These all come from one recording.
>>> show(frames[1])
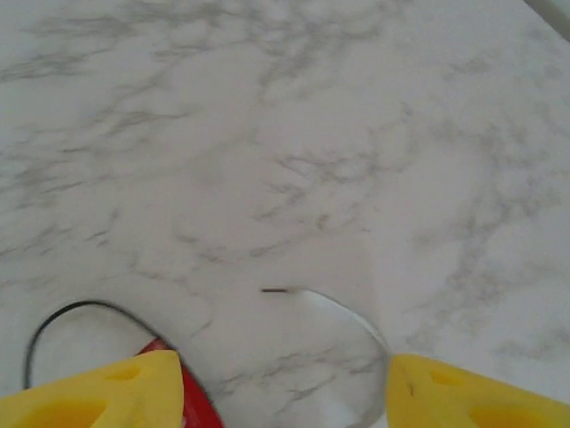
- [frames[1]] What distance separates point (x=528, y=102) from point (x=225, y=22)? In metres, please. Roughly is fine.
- 0.32 metres
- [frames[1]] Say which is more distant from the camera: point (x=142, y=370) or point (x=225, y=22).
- point (x=225, y=22)
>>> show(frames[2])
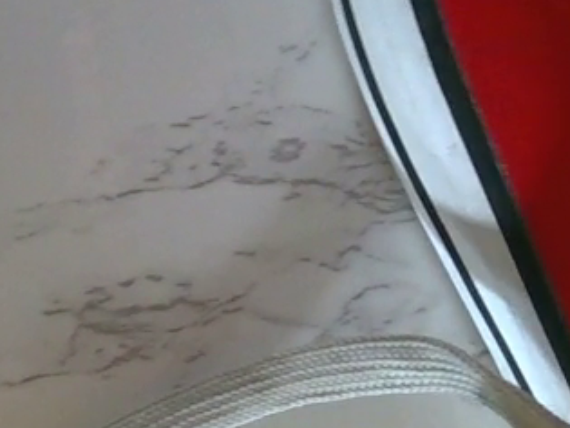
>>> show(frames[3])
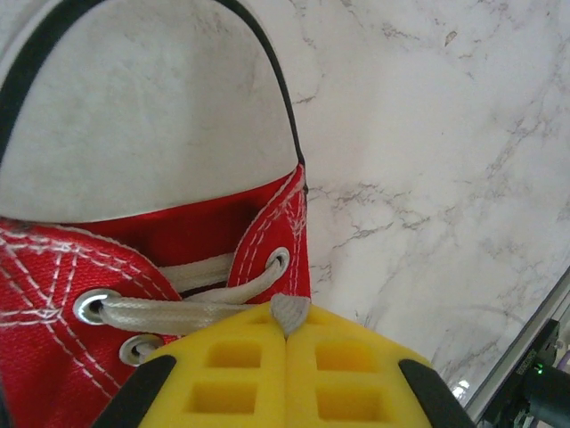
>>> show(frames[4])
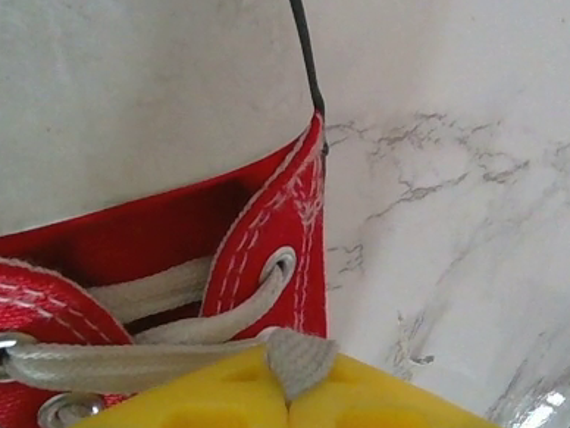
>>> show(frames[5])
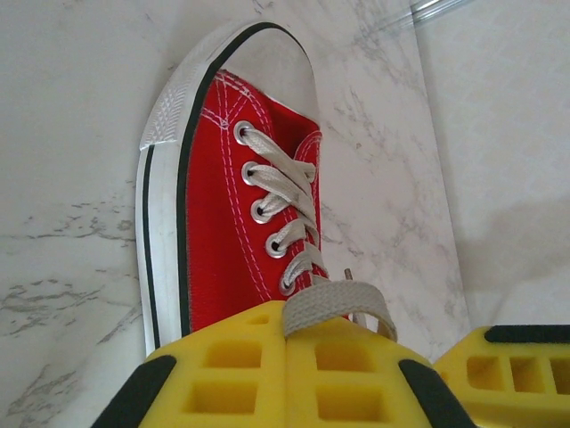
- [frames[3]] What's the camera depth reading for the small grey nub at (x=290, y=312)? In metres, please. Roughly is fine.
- 0.08 metres
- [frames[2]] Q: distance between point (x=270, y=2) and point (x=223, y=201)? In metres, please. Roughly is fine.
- 0.03 metres
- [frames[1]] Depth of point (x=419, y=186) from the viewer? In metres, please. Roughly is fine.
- 0.38 metres
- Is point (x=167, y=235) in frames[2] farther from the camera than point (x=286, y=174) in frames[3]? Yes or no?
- yes
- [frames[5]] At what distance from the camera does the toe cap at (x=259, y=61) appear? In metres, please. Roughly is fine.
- 0.15 metres
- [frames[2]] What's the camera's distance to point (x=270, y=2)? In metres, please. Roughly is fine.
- 0.12 metres
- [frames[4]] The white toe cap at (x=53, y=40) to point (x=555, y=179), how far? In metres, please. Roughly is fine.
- 0.22 metres
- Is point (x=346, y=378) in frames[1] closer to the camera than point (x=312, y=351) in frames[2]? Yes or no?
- no
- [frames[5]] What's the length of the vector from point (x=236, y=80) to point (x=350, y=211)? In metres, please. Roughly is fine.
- 0.18 metres
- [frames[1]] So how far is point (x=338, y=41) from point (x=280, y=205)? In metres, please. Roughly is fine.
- 0.20 metres
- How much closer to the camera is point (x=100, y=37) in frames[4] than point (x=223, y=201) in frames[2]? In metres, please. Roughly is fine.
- 0.05 metres
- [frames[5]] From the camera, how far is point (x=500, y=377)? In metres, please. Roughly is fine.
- 0.11 metres
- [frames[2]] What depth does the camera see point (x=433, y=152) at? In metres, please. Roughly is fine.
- 0.11 metres
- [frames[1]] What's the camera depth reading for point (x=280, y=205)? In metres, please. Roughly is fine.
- 0.34 metres
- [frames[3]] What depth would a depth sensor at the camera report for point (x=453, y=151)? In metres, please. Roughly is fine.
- 0.22 metres
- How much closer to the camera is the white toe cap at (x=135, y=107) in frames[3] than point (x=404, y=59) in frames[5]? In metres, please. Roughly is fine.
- 0.52 metres
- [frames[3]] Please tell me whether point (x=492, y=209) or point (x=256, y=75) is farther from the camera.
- point (x=492, y=209)
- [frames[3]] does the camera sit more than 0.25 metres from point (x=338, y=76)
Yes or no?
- no
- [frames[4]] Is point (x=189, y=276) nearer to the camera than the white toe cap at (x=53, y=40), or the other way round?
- the white toe cap at (x=53, y=40)
